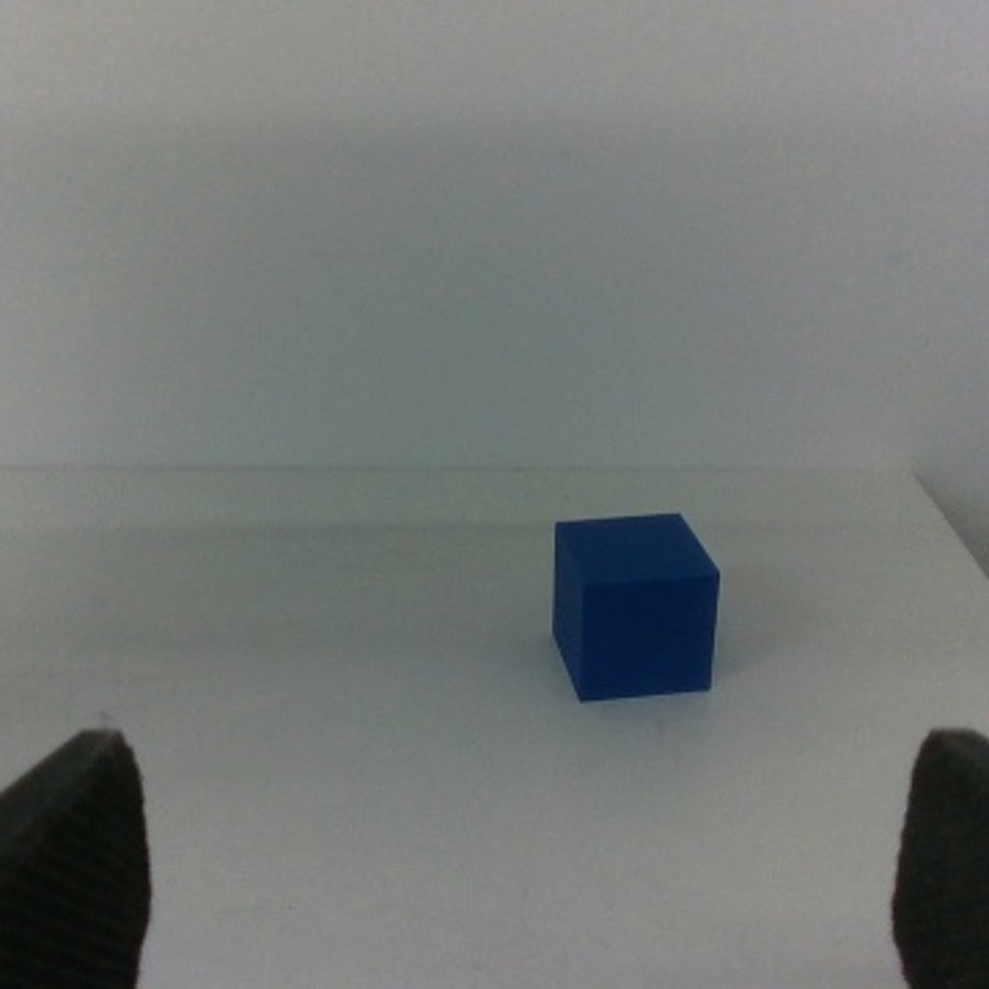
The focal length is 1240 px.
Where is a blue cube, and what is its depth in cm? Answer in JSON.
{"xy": [638, 578], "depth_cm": 43.8}
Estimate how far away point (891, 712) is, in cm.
45.2
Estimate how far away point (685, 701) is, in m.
0.462
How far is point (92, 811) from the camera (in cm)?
10.3
